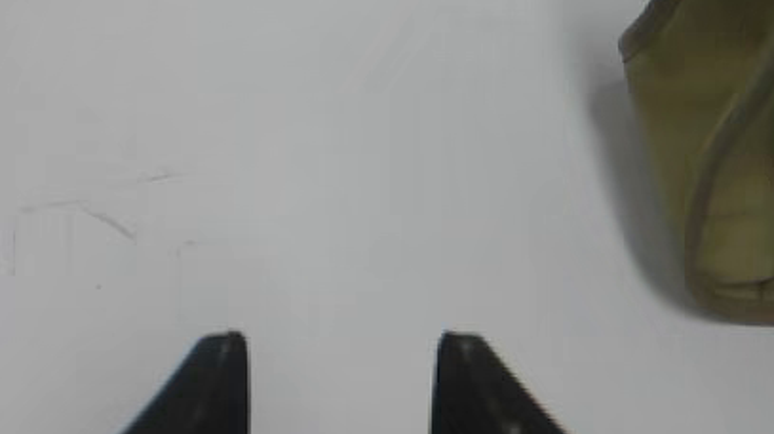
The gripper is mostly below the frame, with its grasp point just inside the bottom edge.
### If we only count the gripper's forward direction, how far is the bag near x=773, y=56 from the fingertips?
Approx. 8.4 in.

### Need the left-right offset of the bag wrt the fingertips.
Right 5.9 in.

